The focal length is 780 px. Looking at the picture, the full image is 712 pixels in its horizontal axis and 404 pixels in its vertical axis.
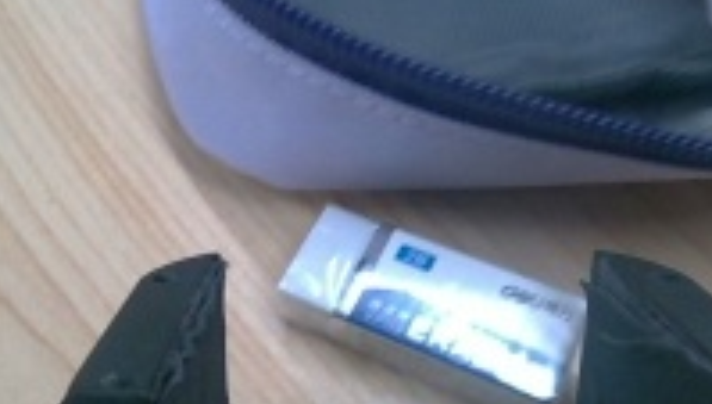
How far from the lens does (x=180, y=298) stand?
0.083m

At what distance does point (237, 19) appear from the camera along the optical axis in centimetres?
10.9

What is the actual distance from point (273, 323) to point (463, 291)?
0.032 meters

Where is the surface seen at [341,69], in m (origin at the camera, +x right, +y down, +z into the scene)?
(-0.002, -0.017, 0.103)

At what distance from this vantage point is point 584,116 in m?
0.099

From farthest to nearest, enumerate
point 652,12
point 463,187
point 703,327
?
point 652,12
point 463,187
point 703,327

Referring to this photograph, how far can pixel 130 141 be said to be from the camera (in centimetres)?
14.7

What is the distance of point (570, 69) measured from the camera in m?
0.135

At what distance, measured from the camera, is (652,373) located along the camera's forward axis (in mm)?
77

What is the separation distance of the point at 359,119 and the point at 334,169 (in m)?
0.015

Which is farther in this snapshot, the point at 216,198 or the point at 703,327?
the point at 216,198

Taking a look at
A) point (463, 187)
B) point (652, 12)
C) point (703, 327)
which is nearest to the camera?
point (703, 327)

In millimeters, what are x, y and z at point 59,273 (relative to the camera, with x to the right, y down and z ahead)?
(-51, 12, 131)

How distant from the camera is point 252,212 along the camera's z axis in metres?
0.135

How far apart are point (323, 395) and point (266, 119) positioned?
0.139ft

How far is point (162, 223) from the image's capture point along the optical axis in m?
0.136

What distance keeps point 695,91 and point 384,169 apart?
5.3 cm

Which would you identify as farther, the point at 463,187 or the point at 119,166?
the point at 119,166

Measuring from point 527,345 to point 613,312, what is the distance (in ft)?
0.077

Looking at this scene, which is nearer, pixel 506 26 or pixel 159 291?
pixel 159 291

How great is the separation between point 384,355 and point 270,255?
1.11 inches

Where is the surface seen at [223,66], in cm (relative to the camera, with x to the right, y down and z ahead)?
(-2.0, -2.0, 11.7)

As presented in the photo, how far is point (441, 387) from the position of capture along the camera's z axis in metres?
0.114
